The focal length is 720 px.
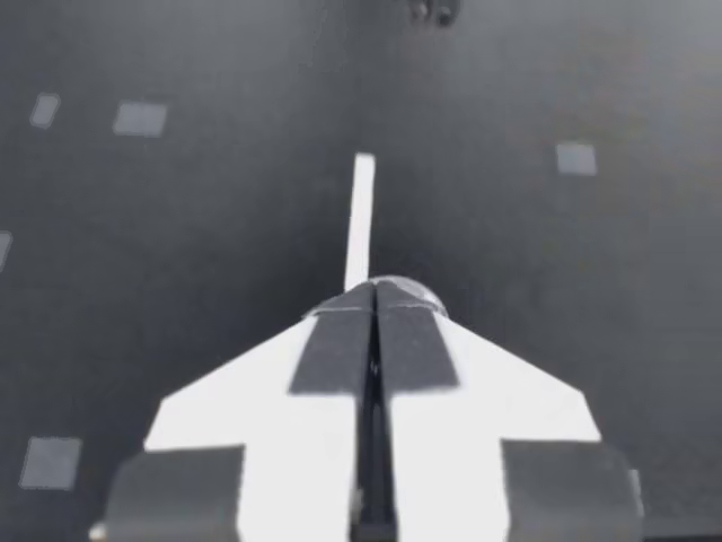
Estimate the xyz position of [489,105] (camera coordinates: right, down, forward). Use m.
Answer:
(0.054, -0.083, 0.368)

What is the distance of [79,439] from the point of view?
0.888ft

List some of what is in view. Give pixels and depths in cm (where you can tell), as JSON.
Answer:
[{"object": "lid", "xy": [420, 294]}, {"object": "strip", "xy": [361, 213], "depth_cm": 32.9}]

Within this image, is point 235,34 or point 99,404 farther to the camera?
point 235,34

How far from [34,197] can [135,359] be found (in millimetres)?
95

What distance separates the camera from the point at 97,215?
0.319 meters

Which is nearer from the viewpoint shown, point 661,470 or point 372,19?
point 661,470

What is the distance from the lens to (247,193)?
1.086ft

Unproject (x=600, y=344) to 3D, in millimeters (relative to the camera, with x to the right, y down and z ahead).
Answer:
(92, 33, 307)

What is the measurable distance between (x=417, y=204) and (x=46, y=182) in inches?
6.66

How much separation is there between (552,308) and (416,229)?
70mm

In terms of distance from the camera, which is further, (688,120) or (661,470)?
(688,120)

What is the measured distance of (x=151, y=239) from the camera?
31.5 centimetres

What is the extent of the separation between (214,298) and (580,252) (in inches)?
6.46

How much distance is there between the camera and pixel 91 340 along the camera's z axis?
0.953 ft

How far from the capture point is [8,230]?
1.024 ft

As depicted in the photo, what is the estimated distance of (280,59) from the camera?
0.372 metres

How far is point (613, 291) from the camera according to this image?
0.320 m
